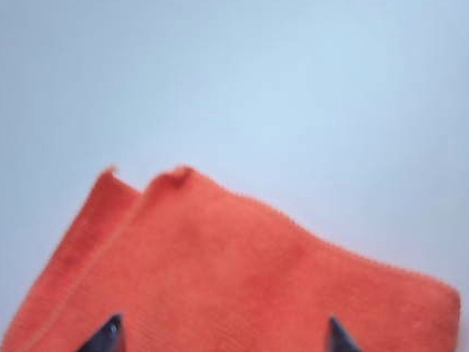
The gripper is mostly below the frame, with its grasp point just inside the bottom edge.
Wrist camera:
Operator: Would a 4 cm advance of the TCP along its approach vector fall short of the orange cloth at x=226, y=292? (Y/N)
Robot: Y
